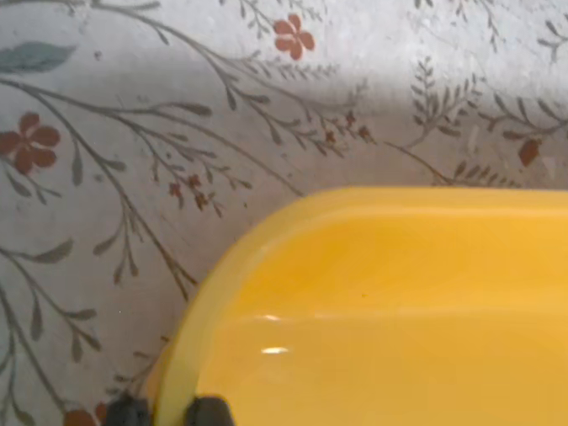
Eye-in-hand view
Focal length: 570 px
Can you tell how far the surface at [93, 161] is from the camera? Roughly 0.144 m.
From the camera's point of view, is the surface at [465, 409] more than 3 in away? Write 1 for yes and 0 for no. 1
